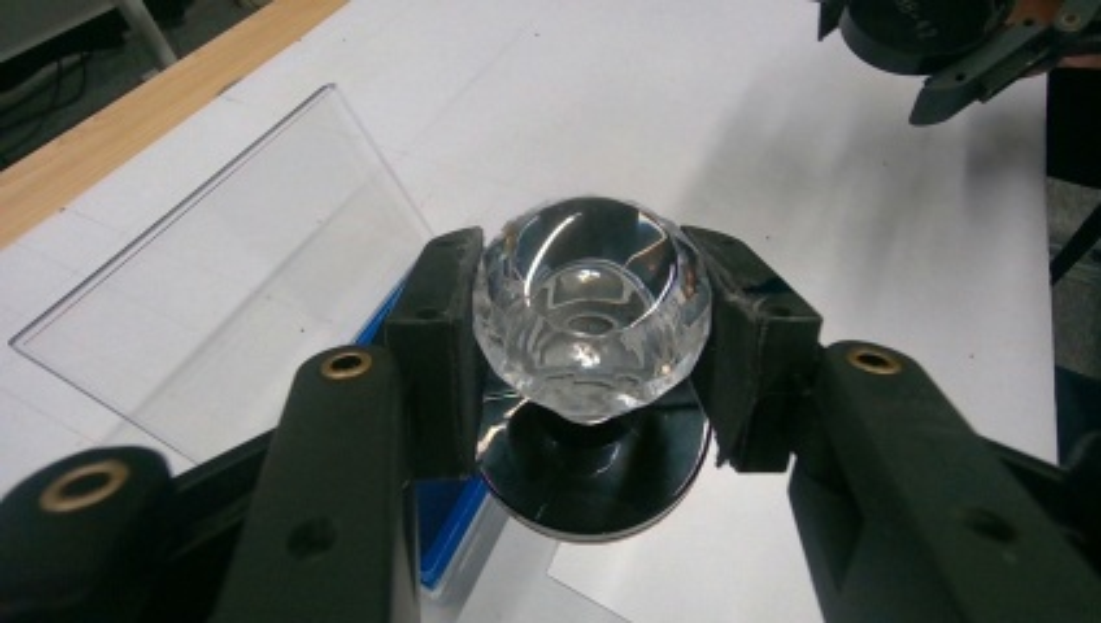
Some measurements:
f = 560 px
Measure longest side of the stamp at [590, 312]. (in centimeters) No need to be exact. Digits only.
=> 6
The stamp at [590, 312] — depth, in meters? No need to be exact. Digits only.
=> 0.10
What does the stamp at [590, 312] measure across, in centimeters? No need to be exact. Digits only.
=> 3
